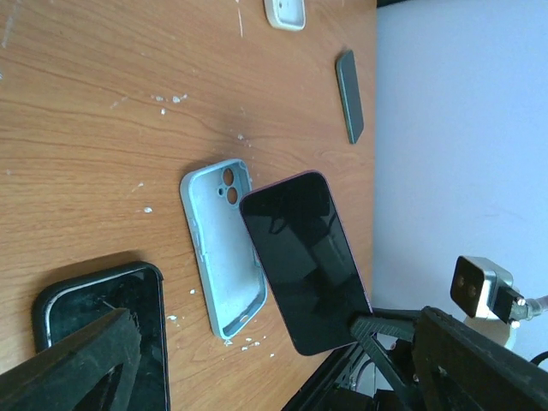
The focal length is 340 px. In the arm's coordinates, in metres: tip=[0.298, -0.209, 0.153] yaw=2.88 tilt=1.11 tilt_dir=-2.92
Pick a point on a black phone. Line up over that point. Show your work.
Black phone: at (77, 301)
Going straight down, the gripper lands at: (27, 275)
Offset right in the image ≈ 0.019 m
Offset up in the image ≈ -0.017 m
Image right, in the arm's axes = (cos(yaw), sin(yaw)) = (cos(2.88), sin(2.88)) = (-0.966, 0.259)
Image up, in the arm's axes = (-sin(yaw), cos(yaw)) = (-0.259, -0.966)
Move = offset right * image right + offset up * image up = 0.019 * (-0.966, 0.259) + (-0.017) * (-0.259, -0.966) = (-0.014, 0.021) m
New position = tip + move = (0.298, -0.209) + (-0.014, 0.021) = (0.284, -0.188) m
Distance to move = sqrt((-0.014)^2 + 0.021^2) = 0.025 m
Lined up before moving (within 0.02 m)? 0.025 >= 0.02, so no
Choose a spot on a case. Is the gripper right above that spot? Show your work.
Case: at (231, 271)
Going straight down, the gripper lands at: (27, 275)
Offset right in the image ≈ 0.163 m
Offset up in the image ≈ -0.027 m
Image right, in the arm's axes = (cos(yaw), sin(yaw)) = (cos(2.88), sin(2.88)) = (-0.966, 0.259)
Image up, in the arm's axes = (-sin(yaw), cos(yaw)) = (-0.259, -0.966)
Move = offset right * image right + offset up * image up = 0.163 * (-0.966, 0.259) + (-0.027) * (-0.259, -0.966) = (-0.150, 0.068) m
New position = tip + move = (0.298, -0.209) + (-0.150, 0.068) = (0.148, -0.141) m
Distance to move = sqrt((-0.150)^2 + 0.068^2) = 0.165 m
Lined up (within 0.02 m)? 0.165 >= 0.02, so no
